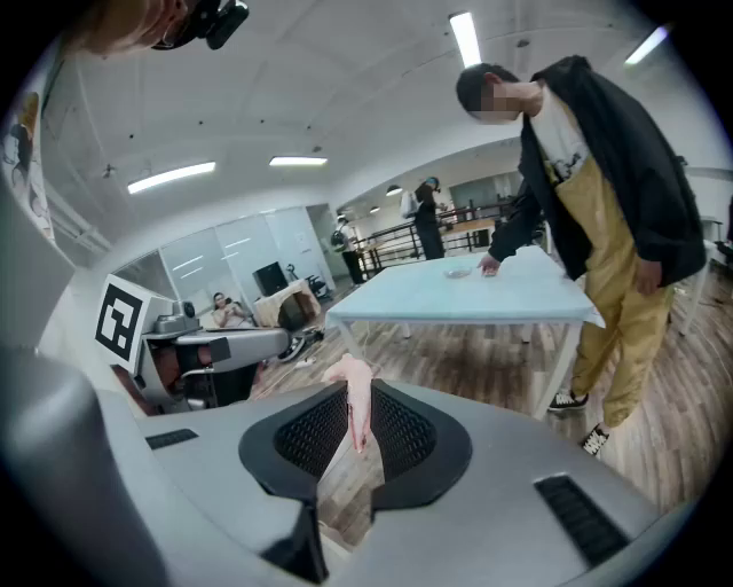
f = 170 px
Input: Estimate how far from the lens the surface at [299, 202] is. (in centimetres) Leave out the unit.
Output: 368.9
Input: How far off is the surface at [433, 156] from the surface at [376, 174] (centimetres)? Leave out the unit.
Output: 132.1
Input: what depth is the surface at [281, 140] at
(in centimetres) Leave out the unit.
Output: 251.6
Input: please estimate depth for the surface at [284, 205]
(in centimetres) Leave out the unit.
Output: 342.8
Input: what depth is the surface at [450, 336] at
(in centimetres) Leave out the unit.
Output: 149.8
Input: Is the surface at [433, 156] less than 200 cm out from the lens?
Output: No.
